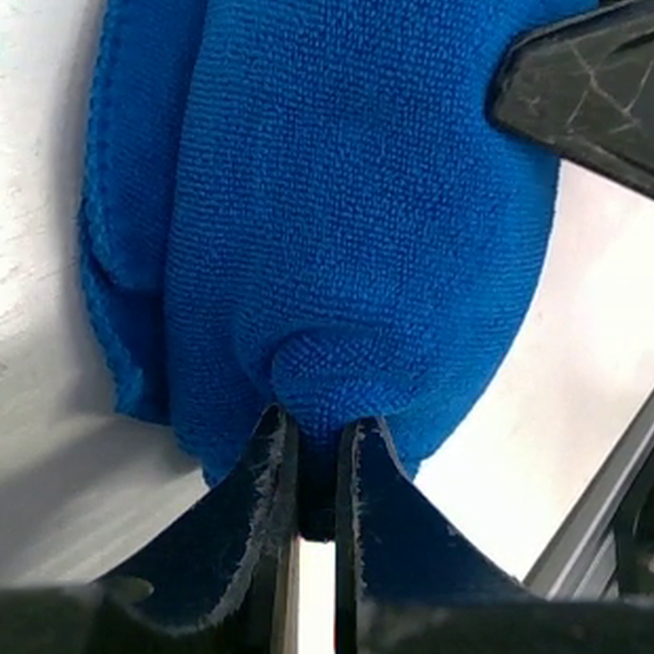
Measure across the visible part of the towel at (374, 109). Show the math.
True span: about 7.5 cm
Endpoints: (100, 48), (534, 146)
Span in pixels = sqrt((534 - 100)^2 + (146 - 48)^2) = 445 px
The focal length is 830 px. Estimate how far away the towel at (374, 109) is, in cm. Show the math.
Depth = focal length * true span / span in pixels = 830 * 7.5 / 445 = 14.0 cm
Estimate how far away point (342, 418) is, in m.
0.132
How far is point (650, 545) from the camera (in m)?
0.390
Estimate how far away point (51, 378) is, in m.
0.140
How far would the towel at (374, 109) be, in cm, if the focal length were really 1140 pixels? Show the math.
Depth = focal length * true span / span in pixels = 1140 * 7.5 / 445 = 19.2 cm
